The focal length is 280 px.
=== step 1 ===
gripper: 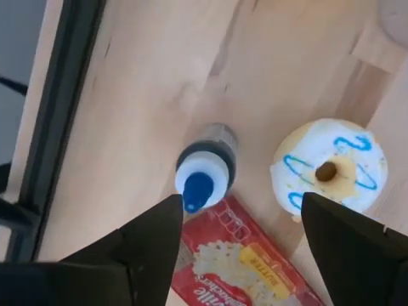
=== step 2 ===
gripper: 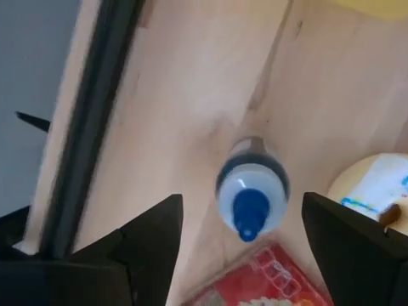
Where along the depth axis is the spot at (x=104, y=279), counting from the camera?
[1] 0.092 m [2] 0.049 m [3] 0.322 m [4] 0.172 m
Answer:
2
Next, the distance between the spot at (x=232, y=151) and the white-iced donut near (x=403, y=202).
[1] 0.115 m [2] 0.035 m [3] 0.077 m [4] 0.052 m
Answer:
1
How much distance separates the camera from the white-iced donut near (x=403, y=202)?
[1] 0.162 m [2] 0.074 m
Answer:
1
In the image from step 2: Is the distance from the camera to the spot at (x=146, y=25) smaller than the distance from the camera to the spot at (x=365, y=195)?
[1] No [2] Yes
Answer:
1
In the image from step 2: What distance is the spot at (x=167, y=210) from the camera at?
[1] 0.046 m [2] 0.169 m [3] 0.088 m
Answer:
3
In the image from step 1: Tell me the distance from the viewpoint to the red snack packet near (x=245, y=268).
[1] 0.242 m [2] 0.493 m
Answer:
1
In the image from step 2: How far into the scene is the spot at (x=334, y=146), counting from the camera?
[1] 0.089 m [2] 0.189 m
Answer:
2
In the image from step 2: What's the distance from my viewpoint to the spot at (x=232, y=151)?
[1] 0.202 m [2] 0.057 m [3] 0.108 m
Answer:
1
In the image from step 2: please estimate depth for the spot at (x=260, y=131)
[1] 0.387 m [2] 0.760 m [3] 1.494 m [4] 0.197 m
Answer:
4
